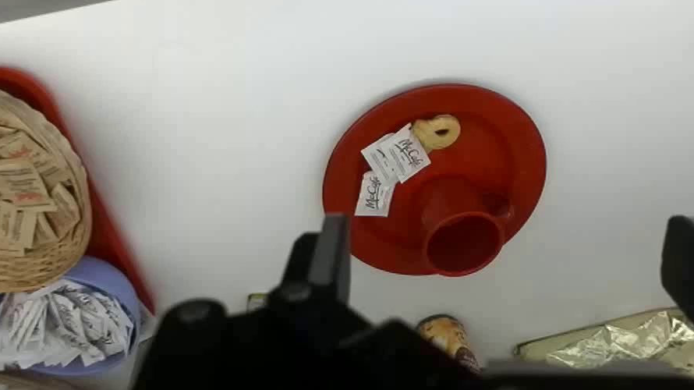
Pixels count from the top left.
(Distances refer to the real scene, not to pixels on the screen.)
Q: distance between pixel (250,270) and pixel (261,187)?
0.120 m
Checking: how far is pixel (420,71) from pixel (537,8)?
0.130 m
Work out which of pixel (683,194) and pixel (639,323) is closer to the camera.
pixel (683,194)
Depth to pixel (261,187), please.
0.641 m
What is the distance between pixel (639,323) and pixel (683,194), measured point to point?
0.218 m
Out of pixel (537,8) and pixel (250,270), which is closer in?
pixel (537,8)
